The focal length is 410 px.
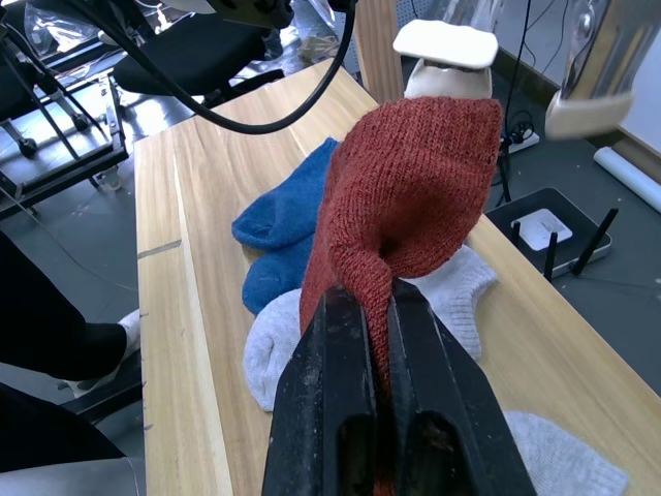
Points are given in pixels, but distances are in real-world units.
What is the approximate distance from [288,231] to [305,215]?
22mm

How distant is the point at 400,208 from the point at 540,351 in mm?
209

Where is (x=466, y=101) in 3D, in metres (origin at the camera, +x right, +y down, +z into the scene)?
(0.031, -0.033, 0.091)

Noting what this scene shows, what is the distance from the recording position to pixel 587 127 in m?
0.143

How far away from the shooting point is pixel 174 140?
51.5cm

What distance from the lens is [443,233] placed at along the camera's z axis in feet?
0.310

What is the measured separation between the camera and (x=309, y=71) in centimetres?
55.6

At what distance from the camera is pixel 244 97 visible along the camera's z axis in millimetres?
548

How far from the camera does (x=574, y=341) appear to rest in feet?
0.808

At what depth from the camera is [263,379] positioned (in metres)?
0.257

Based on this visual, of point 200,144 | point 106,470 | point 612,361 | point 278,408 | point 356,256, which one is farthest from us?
point 200,144

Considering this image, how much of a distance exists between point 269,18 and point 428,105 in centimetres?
14.3

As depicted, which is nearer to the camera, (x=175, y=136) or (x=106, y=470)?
(x=106, y=470)

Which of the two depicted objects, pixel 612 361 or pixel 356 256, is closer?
pixel 356 256

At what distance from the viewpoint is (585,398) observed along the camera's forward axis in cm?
22.6

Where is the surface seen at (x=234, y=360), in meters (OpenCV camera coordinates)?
(-0.069, 0.082, 0.293)

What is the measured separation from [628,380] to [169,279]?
0.343 m

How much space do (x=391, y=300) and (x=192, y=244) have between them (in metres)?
0.339

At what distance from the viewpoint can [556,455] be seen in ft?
0.684

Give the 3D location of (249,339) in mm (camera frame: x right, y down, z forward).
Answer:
(-54, 62, 270)

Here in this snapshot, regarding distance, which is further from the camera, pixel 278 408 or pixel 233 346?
pixel 233 346

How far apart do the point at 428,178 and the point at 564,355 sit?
21.4 cm

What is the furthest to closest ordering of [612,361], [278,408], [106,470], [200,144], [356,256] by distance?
[200,144]
[106,470]
[612,361]
[356,256]
[278,408]
